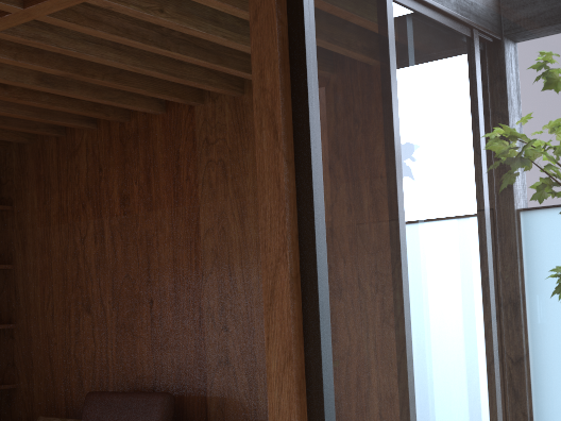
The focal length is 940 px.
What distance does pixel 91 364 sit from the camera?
5.53 metres

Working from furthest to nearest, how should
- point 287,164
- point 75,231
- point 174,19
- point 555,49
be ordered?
point 75,231 → point 174,19 → point 287,164 → point 555,49

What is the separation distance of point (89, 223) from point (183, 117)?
36.6 inches

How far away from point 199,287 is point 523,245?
2907mm

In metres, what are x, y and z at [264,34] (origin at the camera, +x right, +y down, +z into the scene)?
(-0.05, -0.52, 2.80)

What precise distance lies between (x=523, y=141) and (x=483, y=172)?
0.13 metres

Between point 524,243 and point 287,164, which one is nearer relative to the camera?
point 524,243

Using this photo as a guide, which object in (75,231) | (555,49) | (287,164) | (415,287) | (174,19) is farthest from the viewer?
(75,231)

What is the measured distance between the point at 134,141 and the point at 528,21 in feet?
11.0

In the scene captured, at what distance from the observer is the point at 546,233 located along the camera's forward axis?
7.70 feet

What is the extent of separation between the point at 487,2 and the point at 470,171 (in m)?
0.44

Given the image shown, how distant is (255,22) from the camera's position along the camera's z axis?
282 cm

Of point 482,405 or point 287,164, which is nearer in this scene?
point 482,405

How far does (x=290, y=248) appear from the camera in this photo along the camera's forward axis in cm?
271

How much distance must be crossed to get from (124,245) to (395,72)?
310 cm

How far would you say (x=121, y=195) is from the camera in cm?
546

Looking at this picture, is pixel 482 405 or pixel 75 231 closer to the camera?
pixel 482 405

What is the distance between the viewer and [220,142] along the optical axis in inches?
199

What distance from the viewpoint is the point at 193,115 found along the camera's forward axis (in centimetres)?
516

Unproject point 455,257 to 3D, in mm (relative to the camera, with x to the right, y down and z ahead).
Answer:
(460, 125, 2486)

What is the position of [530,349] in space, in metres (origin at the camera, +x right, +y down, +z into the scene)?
(0.62, 0.35, 2.35)

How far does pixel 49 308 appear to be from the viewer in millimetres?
5775

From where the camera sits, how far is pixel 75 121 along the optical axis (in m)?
5.49
